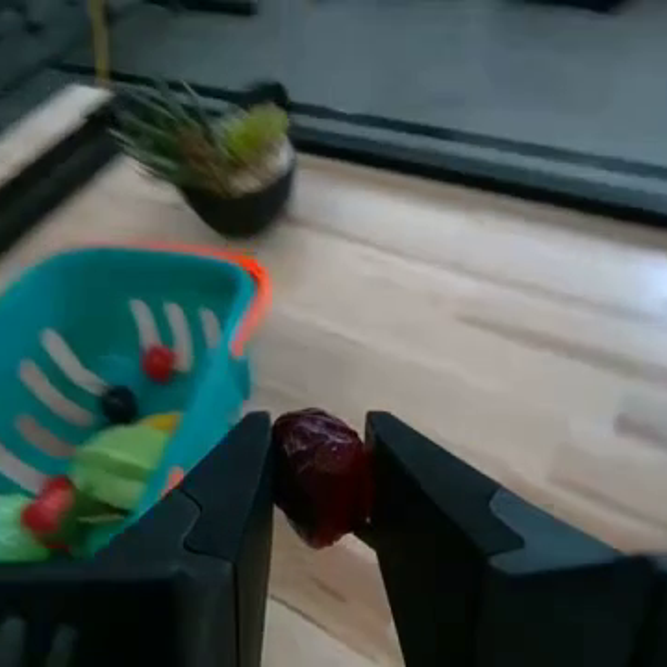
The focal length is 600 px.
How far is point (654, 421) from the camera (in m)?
0.349
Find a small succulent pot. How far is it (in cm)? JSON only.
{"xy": [221, 158], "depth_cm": 46.8}
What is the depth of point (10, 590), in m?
0.035
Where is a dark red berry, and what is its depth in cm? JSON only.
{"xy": [321, 475], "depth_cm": 9.1}
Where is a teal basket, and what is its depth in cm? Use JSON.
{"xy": [26, 417], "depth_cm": 39.1}
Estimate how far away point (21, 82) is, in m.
3.039
